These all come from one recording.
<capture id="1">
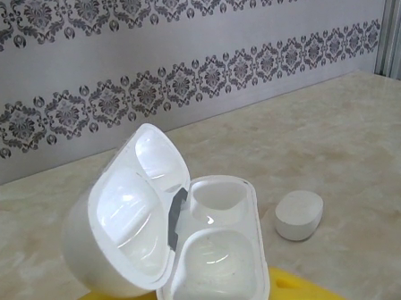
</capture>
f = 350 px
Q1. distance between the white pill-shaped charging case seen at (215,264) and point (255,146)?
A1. 45.0 cm

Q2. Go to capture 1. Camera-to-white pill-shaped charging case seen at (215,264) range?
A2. 7.4 cm

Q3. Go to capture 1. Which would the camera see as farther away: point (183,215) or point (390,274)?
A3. Point (390,274)

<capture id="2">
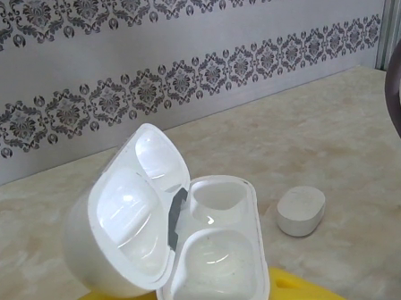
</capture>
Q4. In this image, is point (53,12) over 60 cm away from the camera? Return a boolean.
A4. False

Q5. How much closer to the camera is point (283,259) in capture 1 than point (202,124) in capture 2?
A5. 26.5 cm

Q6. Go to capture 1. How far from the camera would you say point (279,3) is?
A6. 61.1 cm

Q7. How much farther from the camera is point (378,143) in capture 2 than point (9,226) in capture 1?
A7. 8.1 cm

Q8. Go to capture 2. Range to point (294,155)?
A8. 47.4 cm

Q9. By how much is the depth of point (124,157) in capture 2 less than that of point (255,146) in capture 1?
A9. 43.4 cm

